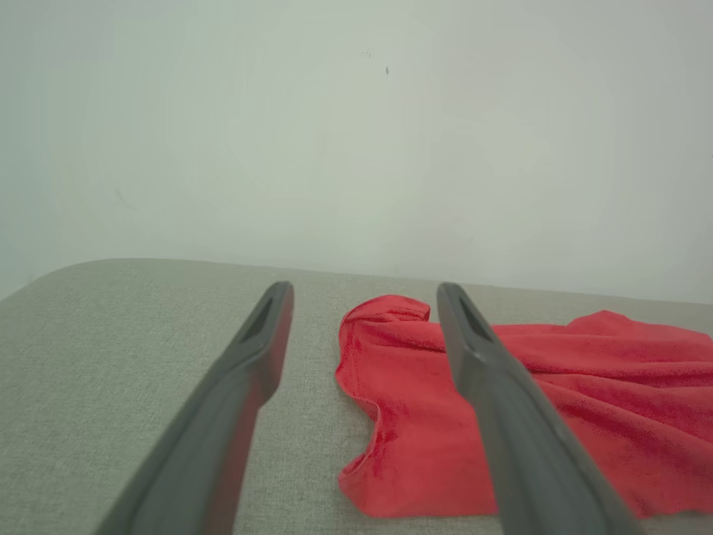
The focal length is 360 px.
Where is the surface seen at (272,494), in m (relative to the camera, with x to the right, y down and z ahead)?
(-0.047, 0.127, 0.192)

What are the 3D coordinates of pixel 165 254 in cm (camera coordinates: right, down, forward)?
(-33.0, -2.3, 61.1)

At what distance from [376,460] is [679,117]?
0.717 meters

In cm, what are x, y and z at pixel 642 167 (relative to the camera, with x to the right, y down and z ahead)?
(48.0, -16.8, 59.4)

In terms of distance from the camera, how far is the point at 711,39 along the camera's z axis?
1.705 ft

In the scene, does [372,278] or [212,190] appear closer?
[372,278]

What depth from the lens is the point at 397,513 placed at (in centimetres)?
18.3

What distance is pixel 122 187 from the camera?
22.25 inches

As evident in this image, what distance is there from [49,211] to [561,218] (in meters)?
0.867

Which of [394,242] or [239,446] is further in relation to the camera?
[394,242]

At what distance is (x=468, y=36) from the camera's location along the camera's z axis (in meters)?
0.511

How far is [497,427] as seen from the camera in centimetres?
6.8

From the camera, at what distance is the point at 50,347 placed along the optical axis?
279 mm

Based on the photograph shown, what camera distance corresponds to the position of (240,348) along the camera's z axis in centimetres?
8.2

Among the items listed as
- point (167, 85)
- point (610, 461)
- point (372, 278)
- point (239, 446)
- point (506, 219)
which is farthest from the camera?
point (506, 219)

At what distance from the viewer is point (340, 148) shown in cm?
56.1

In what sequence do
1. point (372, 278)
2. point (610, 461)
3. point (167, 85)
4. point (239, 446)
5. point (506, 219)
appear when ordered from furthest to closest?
point (506, 219) > point (167, 85) > point (372, 278) > point (610, 461) > point (239, 446)

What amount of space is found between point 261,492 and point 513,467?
17.9 cm

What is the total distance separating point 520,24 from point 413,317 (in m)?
0.480

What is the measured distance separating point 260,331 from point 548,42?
62.3 centimetres

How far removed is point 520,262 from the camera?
65.2 cm

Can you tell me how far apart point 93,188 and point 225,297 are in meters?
0.384
